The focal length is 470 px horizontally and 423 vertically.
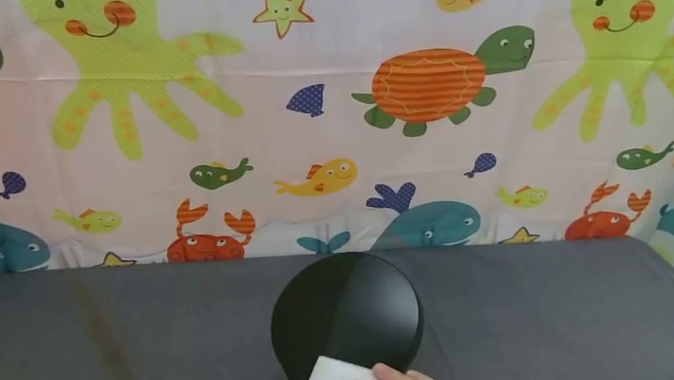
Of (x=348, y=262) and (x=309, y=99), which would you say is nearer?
(x=348, y=262)

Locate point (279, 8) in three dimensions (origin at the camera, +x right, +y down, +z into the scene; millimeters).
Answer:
(-63, -221, 513)

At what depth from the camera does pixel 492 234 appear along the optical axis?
0.77 m

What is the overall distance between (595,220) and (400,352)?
0.57 meters

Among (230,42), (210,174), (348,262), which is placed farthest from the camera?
(210,174)

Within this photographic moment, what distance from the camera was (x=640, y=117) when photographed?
26.25 inches

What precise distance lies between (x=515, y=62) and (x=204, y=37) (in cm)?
37.8

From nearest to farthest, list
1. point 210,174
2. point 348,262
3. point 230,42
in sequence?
point 348,262 → point 230,42 → point 210,174

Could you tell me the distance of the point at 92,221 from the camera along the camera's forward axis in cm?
65.1

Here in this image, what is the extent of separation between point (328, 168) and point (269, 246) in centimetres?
17.2

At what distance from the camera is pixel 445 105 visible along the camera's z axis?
0.62m

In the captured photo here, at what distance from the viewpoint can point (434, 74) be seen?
1.936ft

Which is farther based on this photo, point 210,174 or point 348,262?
point 210,174

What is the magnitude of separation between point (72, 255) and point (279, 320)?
44.6cm

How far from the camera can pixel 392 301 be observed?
1.263 feet

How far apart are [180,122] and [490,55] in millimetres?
399

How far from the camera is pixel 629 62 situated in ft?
2.01

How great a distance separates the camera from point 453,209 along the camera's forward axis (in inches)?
28.65

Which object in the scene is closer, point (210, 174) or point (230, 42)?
point (230, 42)

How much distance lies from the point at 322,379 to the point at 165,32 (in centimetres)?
42.7

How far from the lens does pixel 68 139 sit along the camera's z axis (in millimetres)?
587

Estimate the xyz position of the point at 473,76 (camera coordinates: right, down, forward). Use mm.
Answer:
(175, -161, 602)

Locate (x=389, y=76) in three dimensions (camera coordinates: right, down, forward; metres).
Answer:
(0.065, -0.157, 0.583)
